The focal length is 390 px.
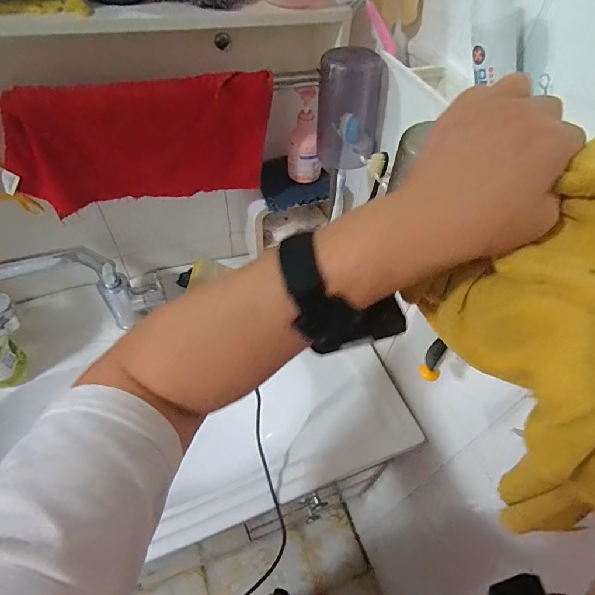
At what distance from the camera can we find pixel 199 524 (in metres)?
0.56

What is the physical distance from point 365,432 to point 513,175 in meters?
0.53

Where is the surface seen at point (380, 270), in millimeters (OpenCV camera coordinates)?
(46, -15, 216)

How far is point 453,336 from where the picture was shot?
0.27 m

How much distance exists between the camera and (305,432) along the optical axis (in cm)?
64.8

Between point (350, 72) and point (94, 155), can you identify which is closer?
point (350, 72)

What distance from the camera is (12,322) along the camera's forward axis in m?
0.50

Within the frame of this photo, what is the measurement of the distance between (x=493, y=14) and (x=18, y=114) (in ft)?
1.53

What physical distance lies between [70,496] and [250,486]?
43.6 cm

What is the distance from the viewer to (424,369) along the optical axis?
1.418 ft

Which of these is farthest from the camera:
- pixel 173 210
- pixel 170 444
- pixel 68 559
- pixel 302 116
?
pixel 173 210

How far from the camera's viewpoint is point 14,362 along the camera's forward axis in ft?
2.15

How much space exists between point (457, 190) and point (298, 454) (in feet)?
1.73

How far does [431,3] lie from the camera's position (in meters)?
0.41

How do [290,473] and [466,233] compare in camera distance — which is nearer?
[466,233]

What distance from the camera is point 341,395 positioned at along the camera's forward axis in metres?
0.69

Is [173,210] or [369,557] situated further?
[369,557]

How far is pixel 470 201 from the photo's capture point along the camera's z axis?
0.20m

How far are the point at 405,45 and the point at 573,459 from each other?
44.2 centimetres

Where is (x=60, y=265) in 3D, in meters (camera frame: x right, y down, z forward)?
(-0.377, -0.049, 0.644)

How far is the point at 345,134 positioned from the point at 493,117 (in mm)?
284

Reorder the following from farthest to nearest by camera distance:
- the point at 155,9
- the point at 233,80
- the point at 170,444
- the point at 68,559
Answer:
the point at 233,80
the point at 155,9
the point at 170,444
the point at 68,559

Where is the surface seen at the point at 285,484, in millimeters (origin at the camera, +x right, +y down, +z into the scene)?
(-17, 279, 581)
